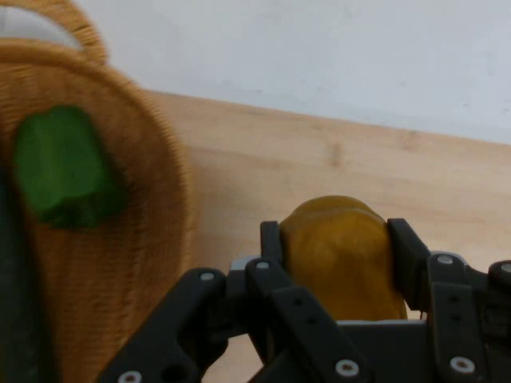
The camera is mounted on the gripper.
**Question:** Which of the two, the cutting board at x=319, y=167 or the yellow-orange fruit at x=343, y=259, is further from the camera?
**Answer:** the cutting board

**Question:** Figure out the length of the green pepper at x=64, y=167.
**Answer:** ~93 mm

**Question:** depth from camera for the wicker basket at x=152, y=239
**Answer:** ~377 mm

